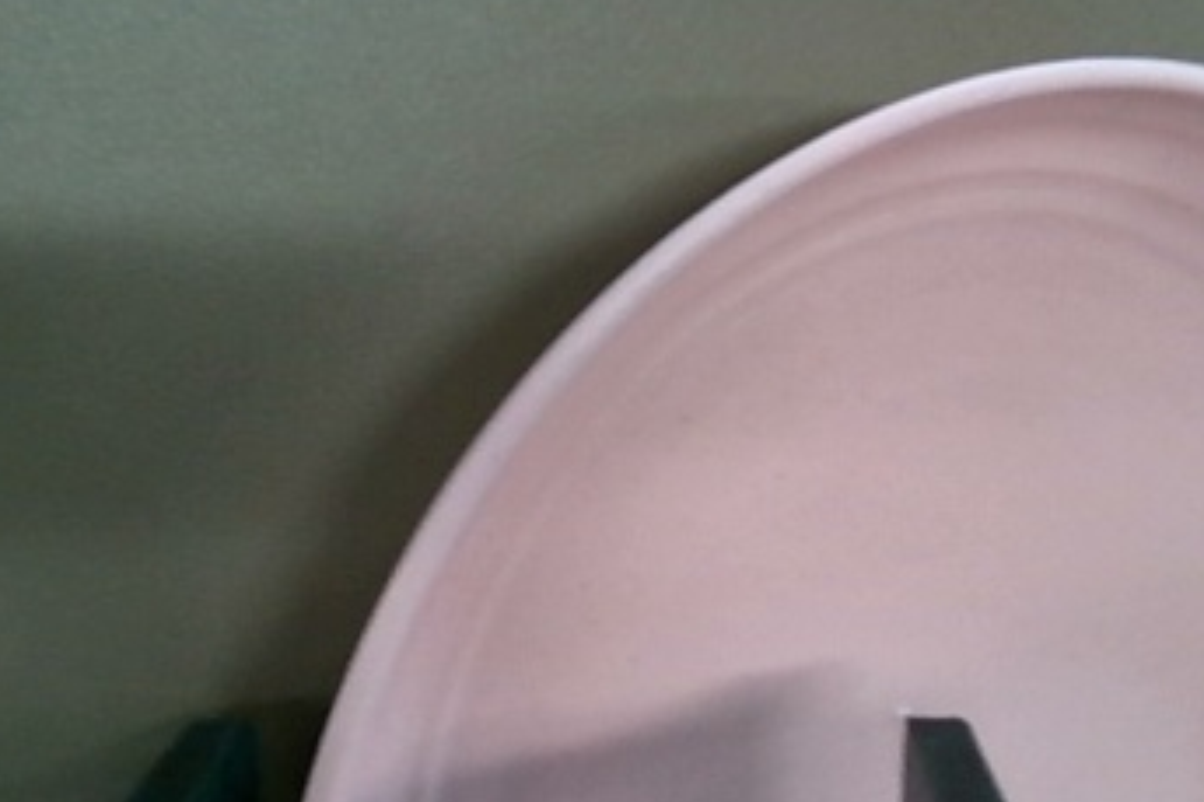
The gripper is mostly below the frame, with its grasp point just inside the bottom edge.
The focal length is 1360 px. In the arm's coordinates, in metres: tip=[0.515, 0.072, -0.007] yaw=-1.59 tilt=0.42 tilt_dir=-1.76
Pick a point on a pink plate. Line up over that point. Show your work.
Pink plate: at (1093, 415)
Where the gripper would land: (576, 764)
Error right in the picture: about 0.078 m
Error up in the picture: about 0.034 m
Picture right, in the arm's axes = (cos(yaw), sin(yaw)) = (cos(-1.59), sin(-1.59)) = (-0.019, -1.000)
Picture up, in the arm's axes = (-sin(yaw), cos(yaw)) = (1.000, -0.019)
Move = error right * picture right + error up * picture up = 0.078 * (-0.019, -1.000) + 0.034 * (1.000, -0.019) = (0.033, -0.079) m
Target = tip + move = (0.515, 0.072) + (0.033, -0.079) = (0.548, -0.007) m
Distance to move = sqrt(0.033^2 + (-0.079)^2) = 0.086 m
Lined up before the move (within 0.02 m)? 0.086 >= 0.02, so no
